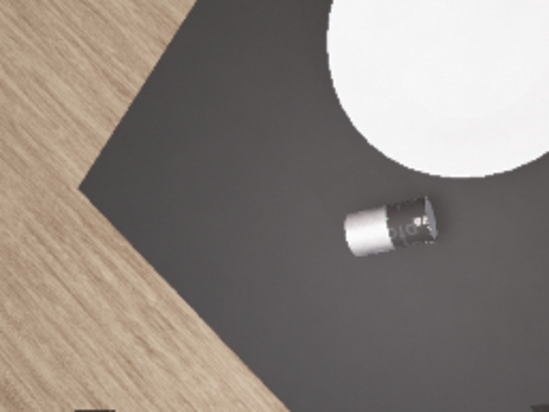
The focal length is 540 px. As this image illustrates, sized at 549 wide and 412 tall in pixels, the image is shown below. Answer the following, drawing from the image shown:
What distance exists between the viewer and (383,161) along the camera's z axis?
0.411 metres

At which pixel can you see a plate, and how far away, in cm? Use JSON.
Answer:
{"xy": [479, 24], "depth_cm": 37.4}

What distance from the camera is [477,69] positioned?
14.75 inches

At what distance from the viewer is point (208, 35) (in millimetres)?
483

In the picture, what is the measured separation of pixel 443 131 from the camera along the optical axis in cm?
38.1

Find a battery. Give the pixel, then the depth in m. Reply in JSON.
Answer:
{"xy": [391, 227], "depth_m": 0.374}

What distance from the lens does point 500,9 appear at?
1.207 ft

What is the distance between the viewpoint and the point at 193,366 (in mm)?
1592

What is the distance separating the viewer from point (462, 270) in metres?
0.382
